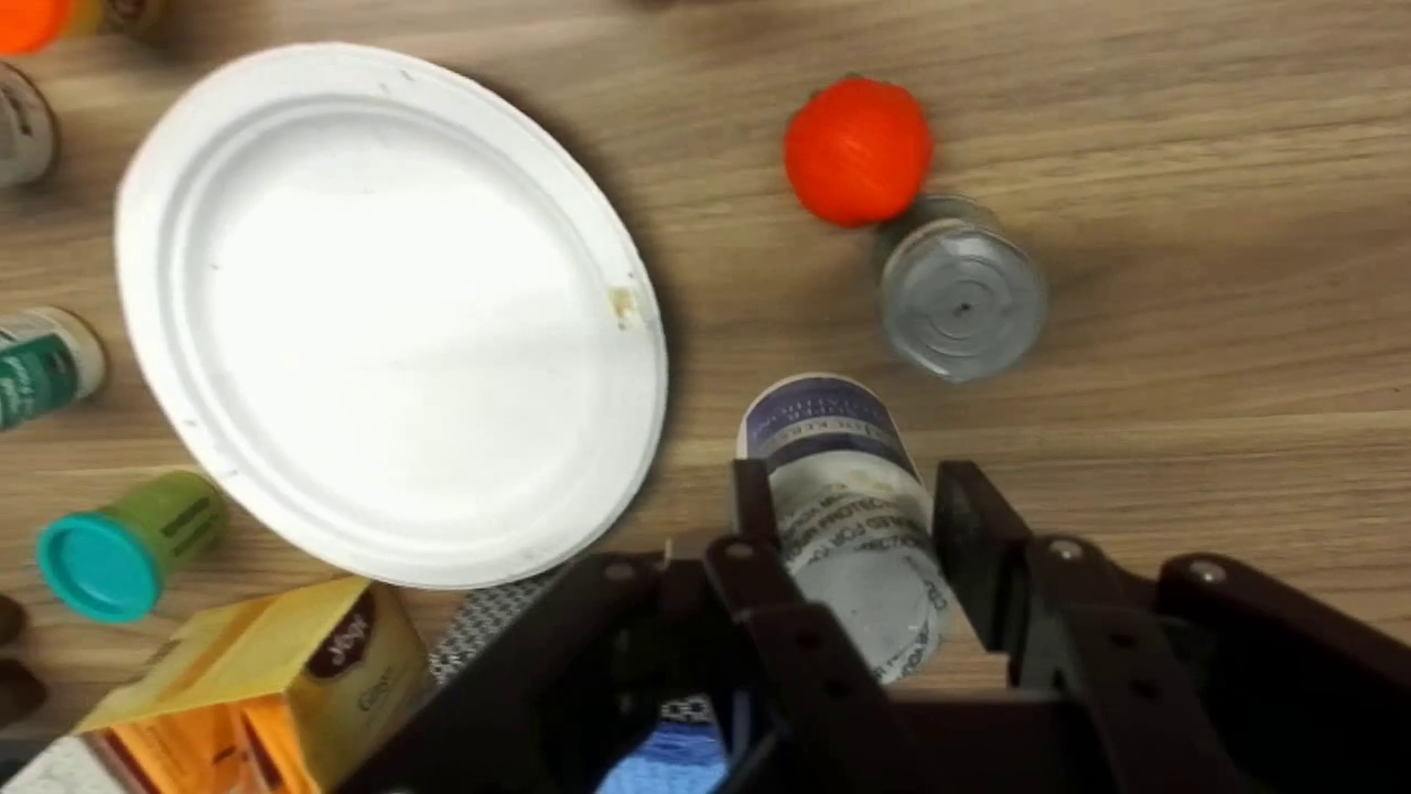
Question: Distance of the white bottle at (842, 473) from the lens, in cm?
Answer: 17.8

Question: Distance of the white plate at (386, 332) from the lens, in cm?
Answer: 32.8

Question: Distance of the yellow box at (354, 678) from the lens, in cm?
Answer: 34.2

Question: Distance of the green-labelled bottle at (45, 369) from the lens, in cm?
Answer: 32.8

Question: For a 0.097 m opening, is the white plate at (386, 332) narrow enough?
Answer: no

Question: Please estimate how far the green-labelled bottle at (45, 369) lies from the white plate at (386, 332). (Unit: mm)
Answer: 138

